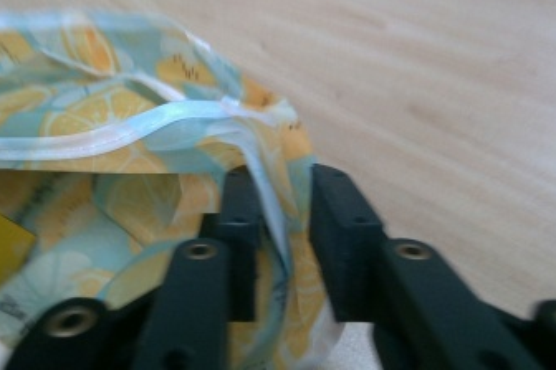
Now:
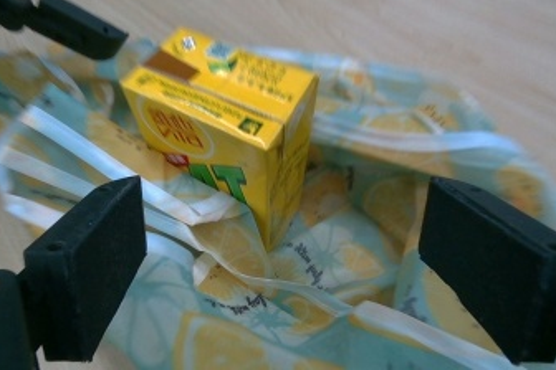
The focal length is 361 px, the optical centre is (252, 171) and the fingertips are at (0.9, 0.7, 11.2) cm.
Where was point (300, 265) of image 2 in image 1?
[5, 326]
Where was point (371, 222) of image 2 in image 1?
[119, 231]
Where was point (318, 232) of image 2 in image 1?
[36, 269]
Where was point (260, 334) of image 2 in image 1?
out of view
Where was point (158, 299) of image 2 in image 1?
out of view
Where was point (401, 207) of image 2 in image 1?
[152, 205]
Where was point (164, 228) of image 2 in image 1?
out of view
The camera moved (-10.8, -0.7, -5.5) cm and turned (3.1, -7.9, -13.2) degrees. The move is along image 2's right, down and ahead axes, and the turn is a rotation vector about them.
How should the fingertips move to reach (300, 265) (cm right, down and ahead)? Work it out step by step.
Same point in image 1: (5, 326)
Lens distortion: small
Without the rotation = (5, 326) rotated by (-3.1, 7.9, 13.2) degrees = (40, 283)
Disparity in x = 40 - 300 = -260 px
Pixels from centre = 40 - 252 = -212 px
Depth = (focal length * move right - pixels from centre * move ahead) / disparity = (361 * (-10.8) - (-212) * (-5.5)) / (-260) = (-3898.8 - 1166) / (-260) = -5064.8 / (-260) = 19.5 cm
Right of the camera = (x - centre x) * depth / focal length = (300 - 252) * 19.5 / 361 = 2.6 cm
Down from the camera = (y - centre y) * depth / focal length = (265 - 171) * 19.5 / 361 = 5.1 cm
Offset = (right, down, depth) - fingertips = (2.6, 5.1, 19.5) - (0.9, 0.7, 11.2) = (1.7, 4.4, 8.3) cm
Is that point where the fingertips would close? no
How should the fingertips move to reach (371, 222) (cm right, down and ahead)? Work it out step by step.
Same point in image 1: (119, 231)
Lens distortion: small
Without the rotation = (119, 231) rotated by (-3.1, 7.9, 13.2) degrees = (160, 223)
Disparity in x = 160 - 371 = -211 px
Pixels from centre = 160 - 252 = -92 px
Depth = (focal length * move right - pixels from centre * move ahead) / disparity = (361 * (-10.8) - (-92) * (-5.5)) / (-211) = (-3898.8 - 506) / (-211) = -4404.8 / (-211) = 20.9 cm
Right of the camera = (x - centre x) * depth / focal length = (371 - 252) * 20.9 / 361 = 6.9 cm
Down from the camera = (y - centre y) * depth / focal length = (222 - 171) * 20.9 / 361 = 3.0 cm
Offset = (right, down, depth) - fingertips = (6.9, 3.0, 20.9) - (0.9, 0.7, 11.2) = (6.0, 2.3, 9.7) cm
Is that point where the fingertips would close? no
